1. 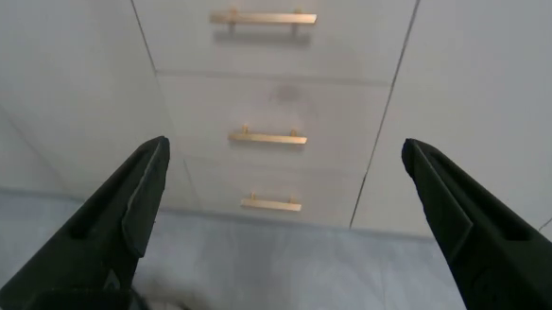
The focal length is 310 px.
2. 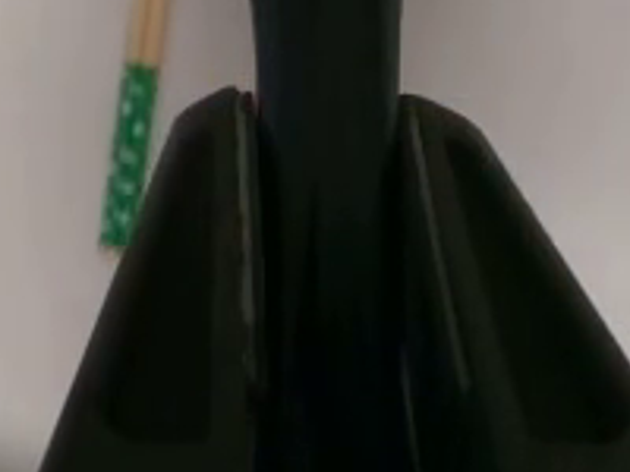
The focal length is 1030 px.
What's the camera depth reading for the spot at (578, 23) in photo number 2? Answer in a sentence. The spot at (578, 23) in photo number 2 sits about 16.1 in away.
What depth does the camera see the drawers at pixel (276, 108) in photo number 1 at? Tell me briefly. Estimated at 22.9 in.
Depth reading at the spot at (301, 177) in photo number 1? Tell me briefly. Roughly 28.6 in.
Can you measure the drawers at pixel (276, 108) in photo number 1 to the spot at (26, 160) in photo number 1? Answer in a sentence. They're about 28.7 in apart.
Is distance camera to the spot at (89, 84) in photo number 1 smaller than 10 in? no
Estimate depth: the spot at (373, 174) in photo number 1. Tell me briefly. 27.3 in.
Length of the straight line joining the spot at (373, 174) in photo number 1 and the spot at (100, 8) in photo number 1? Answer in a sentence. I get 23.8 in.
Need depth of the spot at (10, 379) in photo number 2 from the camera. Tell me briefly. 15.8 in.
